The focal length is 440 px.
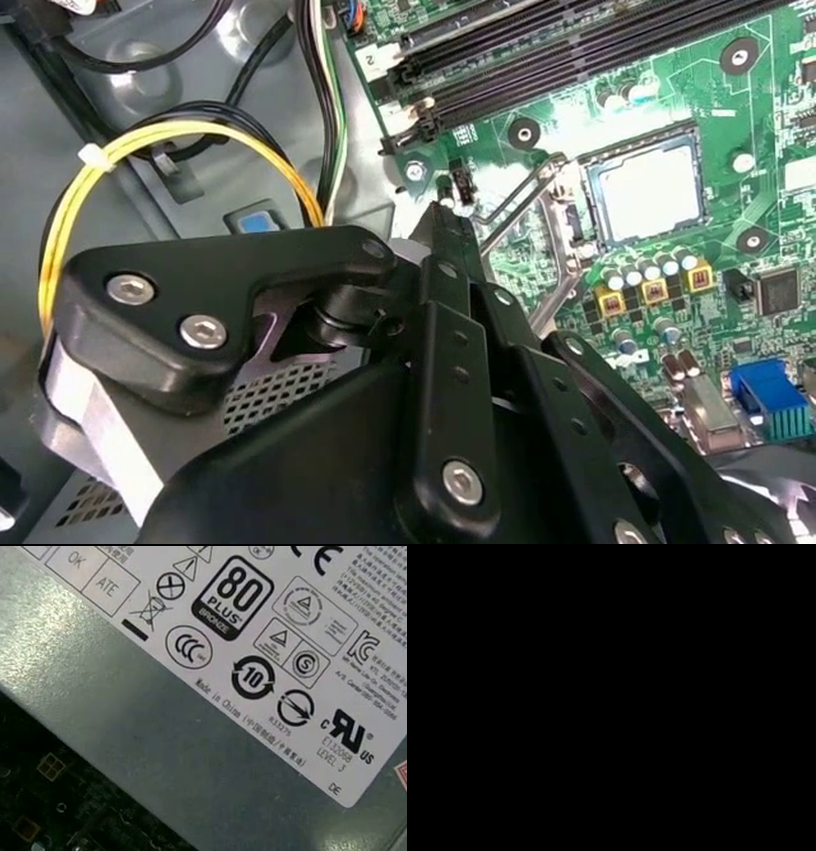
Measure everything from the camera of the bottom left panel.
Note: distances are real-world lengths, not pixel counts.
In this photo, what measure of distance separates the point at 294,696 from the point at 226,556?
0.99 inches

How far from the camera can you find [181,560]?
70 millimetres

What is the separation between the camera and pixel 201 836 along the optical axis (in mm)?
69

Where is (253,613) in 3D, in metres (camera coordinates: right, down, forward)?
(0.008, -0.014, 0.070)

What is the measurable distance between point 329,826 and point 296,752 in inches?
0.51

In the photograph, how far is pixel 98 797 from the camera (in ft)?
0.69

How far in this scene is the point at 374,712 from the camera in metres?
0.07

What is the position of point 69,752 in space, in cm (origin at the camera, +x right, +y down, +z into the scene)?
(-6.3, 2.6, 20.9)

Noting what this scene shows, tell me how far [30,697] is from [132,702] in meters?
0.02

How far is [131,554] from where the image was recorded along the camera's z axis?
0.227ft

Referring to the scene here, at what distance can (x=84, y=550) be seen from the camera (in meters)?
0.07

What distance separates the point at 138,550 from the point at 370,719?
46mm

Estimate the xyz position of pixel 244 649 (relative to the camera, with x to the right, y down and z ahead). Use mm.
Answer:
(7, -8, 70)

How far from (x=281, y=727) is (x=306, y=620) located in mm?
18

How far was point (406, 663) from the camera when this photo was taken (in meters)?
0.07

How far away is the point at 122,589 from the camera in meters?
0.07

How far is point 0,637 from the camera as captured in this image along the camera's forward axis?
0.07 meters

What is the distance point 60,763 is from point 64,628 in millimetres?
153
